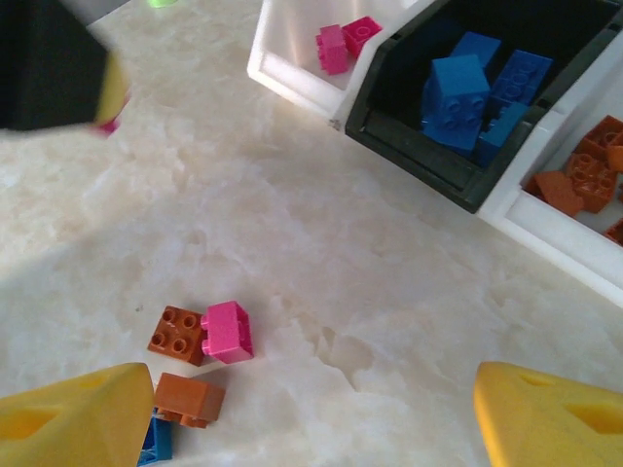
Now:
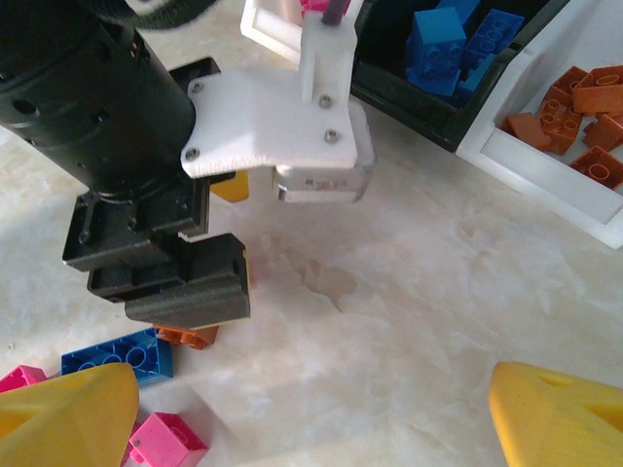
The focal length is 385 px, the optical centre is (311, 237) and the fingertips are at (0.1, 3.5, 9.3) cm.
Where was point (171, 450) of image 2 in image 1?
out of view
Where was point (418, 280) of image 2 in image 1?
[441, 356]
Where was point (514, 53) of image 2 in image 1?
[544, 110]
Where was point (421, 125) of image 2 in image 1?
[438, 181]
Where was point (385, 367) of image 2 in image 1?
[405, 458]
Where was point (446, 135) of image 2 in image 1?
[466, 195]
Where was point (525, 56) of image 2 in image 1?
[558, 115]
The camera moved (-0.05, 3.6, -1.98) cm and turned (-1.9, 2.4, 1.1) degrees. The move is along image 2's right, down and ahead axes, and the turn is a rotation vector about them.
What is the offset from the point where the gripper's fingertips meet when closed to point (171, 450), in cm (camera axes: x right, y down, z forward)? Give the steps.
Same point in image 1: out of view, so can't triangulate
Depth ≈ 20.6 cm
Right of the camera ≈ -7.6 cm
Down from the camera ≈ 11.6 cm
From the fingertips = (right, down, depth) − fingertips = (-7.6, 11.6, 20.6) − (0.1, 3.5, 9.3) = (-7.7, 8.1, 11.3) cm
Is that point where the fingertips would close? no
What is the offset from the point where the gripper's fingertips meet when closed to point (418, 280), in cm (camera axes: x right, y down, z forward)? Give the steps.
Same point in image 1: (441, 356)
Lens distortion: small
Without the rotation = (441, 356) rotated by (1.9, -2.4, -1.1) degrees = (424, 338)
Disparity in y = 338 − 280 = 58 px
Pixels from centre = 338 − 237 = 101 px
Depth = (focal length × move down − pixels from centre × move ahead) / disparity = (385 × 3.6 − 101 × (-1.98)) / 58 = (1386 − (-199.98)) / 58 = 1585.98 / 58 = 27.3 cm
Right of the camera = (x − centre x) × depth / focal length = (418 − 311) × 27.3 / 385 = 7.6 cm
Down from the camera = (y − centre y) × depth / focal length = (280 − 237) × 27.3 / 385 = 3.0 cm
From the fingertips = (right, down, depth) − fingertips = (7.6, 3.0, 27.3) − (0.1, 3.5, 9.3) = (7.5, -0.5, 18.0) cm
Is that point where the fingertips would close? no
